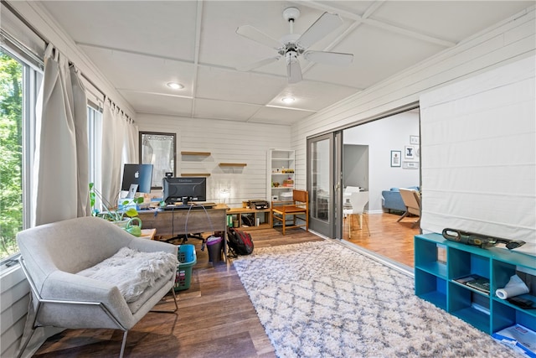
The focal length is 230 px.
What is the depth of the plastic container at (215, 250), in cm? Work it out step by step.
Edge pixels: (214, 236), (213, 265)
Actual span ≈ 40.8 cm
Span in pixels = √((214 - 213)² + (265 - 236)²) = 29 px
Depth = focal length × actual span / span in pixels = 230 × 40.8 / 29 = 323.6 cm
